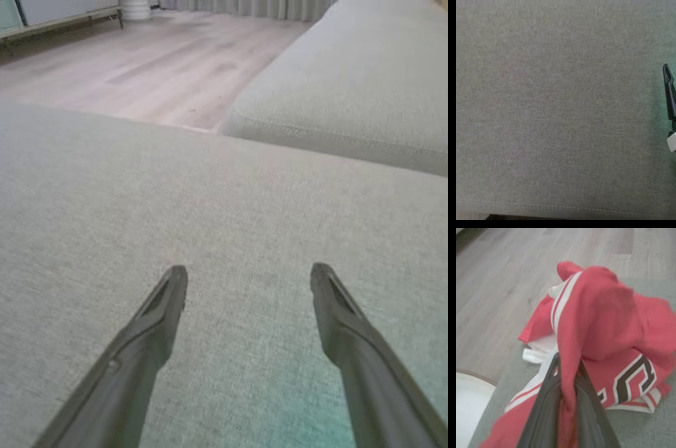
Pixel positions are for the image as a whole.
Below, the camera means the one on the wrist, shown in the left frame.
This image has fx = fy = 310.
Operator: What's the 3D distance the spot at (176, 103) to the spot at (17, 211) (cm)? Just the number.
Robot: 133.2
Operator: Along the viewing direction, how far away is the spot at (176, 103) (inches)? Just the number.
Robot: 56.4
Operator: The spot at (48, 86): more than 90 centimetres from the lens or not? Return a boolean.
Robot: True
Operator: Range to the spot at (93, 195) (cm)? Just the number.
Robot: 22.3
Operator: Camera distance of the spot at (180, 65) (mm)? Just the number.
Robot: 1880
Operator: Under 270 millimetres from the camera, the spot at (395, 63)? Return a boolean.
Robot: False
